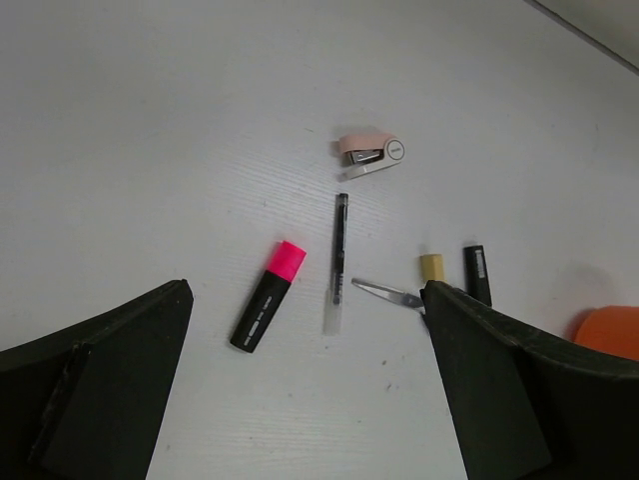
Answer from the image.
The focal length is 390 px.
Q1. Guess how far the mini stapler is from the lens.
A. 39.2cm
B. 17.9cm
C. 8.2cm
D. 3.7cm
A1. A

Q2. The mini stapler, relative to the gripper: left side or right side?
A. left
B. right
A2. B

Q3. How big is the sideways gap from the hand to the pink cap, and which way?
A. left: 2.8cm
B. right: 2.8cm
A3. A

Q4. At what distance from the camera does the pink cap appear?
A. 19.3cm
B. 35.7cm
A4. B

